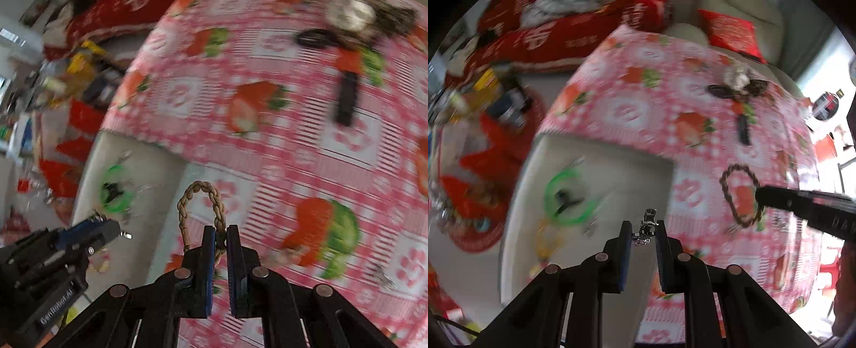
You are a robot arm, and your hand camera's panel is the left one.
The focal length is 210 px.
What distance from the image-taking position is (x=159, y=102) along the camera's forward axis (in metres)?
0.330

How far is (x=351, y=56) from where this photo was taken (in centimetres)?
21.4

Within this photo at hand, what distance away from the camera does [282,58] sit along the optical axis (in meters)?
0.256

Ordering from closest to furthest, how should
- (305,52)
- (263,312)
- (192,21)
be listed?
(263,312) < (305,52) < (192,21)

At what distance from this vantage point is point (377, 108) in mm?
190

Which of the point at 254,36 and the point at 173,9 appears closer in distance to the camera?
the point at 254,36

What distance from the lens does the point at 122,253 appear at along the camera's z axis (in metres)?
0.290

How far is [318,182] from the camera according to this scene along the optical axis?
208 mm

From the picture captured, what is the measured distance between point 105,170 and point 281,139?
0.970 feet

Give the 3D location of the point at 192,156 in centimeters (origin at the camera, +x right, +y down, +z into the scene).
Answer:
(-2.9, -2.3, 28.0)

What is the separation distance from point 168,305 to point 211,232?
2.22 inches

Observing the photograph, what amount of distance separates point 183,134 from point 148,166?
0.070 m

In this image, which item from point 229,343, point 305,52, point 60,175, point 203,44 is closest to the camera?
point 229,343

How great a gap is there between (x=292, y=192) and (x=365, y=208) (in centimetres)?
8.7

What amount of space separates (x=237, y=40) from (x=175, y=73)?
4.76 inches

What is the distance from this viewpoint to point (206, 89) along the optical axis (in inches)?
11.67

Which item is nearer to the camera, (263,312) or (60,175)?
(263,312)

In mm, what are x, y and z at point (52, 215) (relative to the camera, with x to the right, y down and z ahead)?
(-1448, 355, 1429)

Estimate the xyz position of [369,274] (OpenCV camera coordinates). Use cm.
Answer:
(16.9, 10.8, 16.0)

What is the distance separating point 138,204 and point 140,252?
72 mm

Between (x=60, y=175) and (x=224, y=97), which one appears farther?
(x=60, y=175)

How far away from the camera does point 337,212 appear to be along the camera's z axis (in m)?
0.193

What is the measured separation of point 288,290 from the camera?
60 millimetres
